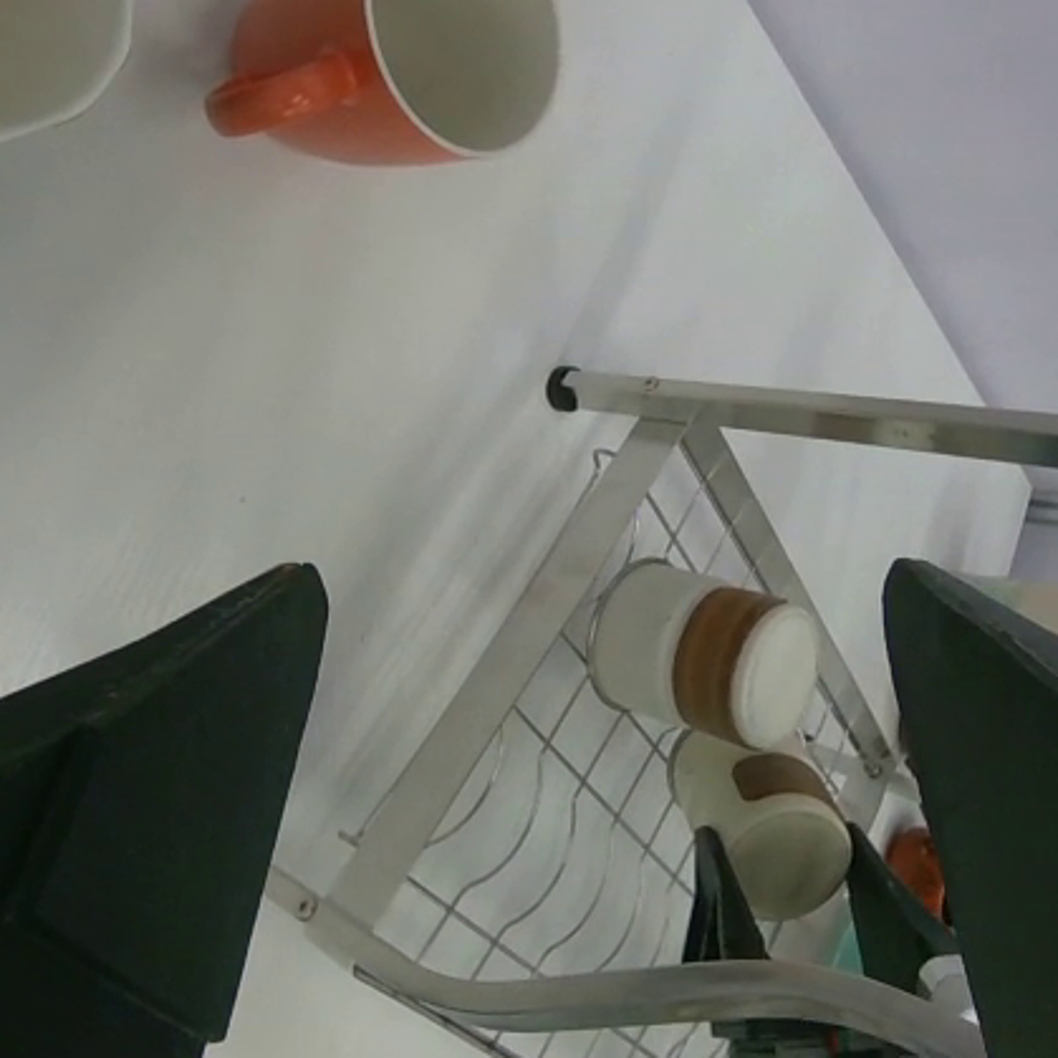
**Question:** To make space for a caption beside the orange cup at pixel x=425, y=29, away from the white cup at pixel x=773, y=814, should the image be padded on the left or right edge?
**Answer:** left

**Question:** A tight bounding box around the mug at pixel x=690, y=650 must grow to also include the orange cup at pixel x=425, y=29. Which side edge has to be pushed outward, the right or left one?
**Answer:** left

